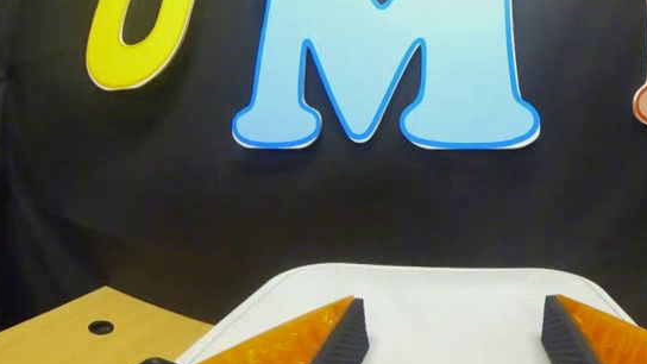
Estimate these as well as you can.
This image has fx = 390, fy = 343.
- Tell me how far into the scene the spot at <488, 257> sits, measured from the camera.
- approximately 400 mm
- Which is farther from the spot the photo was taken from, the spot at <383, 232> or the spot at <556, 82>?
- the spot at <383, 232>
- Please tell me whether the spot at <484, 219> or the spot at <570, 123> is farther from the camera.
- the spot at <484, 219>
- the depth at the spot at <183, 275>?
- approximately 572 mm
